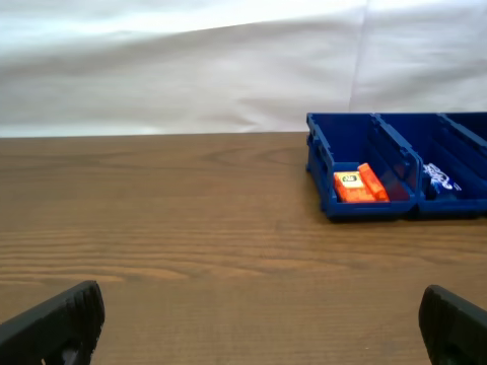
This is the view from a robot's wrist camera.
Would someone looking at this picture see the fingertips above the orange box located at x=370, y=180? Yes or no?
No
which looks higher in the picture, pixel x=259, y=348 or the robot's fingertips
The robot's fingertips
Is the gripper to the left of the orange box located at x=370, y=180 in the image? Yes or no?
Yes
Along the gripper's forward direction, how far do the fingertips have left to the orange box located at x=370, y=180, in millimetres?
296 millimetres
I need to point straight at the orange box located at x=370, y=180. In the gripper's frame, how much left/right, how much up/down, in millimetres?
Right: 122 millimetres and down: 102 millimetres
